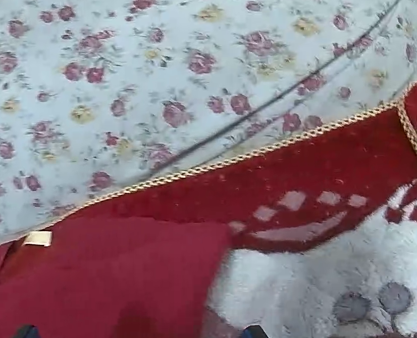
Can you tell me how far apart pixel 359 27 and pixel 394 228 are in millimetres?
212

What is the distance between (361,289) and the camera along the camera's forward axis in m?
0.175

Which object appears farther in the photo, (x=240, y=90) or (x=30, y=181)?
(x=30, y=181)

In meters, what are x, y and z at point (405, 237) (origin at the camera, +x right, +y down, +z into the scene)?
(0.153, 0.039, 0.198)

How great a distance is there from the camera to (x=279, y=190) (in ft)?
0.920

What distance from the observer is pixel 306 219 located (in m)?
0.241

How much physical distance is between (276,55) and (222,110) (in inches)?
3.29

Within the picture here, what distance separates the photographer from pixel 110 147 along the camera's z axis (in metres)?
0.329

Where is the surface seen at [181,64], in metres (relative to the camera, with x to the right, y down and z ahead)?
(-0.023, -0.109, 0.310)

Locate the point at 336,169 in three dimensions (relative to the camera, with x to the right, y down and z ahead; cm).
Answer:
(12.2, -0.5, 27.7)

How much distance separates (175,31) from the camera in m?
0.311

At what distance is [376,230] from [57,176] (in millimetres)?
337

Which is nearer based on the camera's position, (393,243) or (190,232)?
(393,243)

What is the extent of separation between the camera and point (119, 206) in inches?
12.96

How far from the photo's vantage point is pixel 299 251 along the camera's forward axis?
0.703ft

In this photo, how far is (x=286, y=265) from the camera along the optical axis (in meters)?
0.208

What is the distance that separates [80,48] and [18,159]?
0.158 meters

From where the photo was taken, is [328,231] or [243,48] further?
[243,48]

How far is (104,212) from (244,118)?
0.183 metres

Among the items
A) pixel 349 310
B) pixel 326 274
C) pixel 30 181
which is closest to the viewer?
pixel 349 310

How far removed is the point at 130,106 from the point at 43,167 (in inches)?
5.22

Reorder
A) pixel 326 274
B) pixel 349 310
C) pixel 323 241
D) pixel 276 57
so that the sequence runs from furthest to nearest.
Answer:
1. pixel 276 57
2. pixel 323 241
3. pixel 326 274
4. pixel 349 310

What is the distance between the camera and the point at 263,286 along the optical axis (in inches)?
7.83
